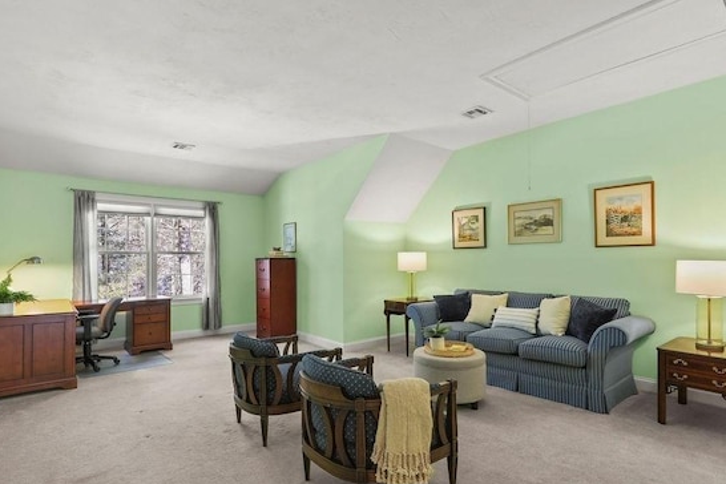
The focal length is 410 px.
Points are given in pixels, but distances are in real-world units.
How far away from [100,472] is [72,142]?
4407 mm

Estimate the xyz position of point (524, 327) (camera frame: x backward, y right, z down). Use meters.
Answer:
(-4.38, 1.70, 0.91)

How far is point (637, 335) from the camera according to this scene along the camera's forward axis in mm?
3595

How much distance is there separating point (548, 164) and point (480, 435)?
320cm

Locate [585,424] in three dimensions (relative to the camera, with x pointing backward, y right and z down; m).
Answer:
(-3.28, 1.76, 1.45)

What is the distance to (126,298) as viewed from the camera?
20.8 ft

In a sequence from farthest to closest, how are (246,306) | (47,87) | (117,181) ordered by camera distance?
1. (246,306)
2. (117,181)
3. (47,87)

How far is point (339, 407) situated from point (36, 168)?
594 cm

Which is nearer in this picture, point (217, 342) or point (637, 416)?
point (637, 416)

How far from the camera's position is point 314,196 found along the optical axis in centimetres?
644

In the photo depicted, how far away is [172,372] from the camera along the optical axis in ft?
15.7

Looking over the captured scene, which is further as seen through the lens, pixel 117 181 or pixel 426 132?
pixel 117 181

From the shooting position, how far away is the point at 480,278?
5535 mm

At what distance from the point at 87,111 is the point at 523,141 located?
15.9 ft

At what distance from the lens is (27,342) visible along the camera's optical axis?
3983 millimetres

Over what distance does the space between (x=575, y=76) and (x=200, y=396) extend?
14.6 ft

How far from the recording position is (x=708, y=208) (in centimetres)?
373

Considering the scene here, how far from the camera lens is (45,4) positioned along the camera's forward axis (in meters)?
2.45

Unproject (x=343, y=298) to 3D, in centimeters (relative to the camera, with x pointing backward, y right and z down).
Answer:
(-579, -27, 80)

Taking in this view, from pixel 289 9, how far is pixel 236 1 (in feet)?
1.03

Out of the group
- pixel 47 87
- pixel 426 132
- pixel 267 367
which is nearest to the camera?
pixel 267 367

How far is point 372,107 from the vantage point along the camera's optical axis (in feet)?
13.8
